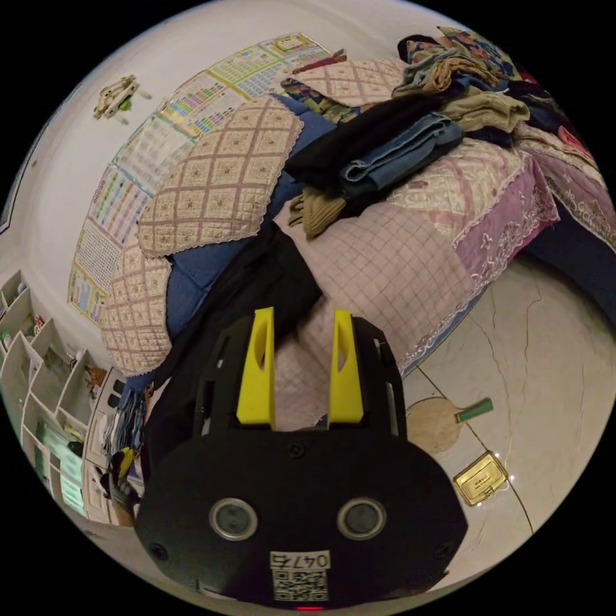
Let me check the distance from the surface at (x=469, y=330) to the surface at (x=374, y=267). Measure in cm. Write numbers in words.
sixty centimetres
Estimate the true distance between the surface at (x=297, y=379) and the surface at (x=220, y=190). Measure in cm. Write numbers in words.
eighty-one centimetres
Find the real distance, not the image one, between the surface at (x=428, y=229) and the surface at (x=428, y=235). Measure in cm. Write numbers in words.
one centimetre
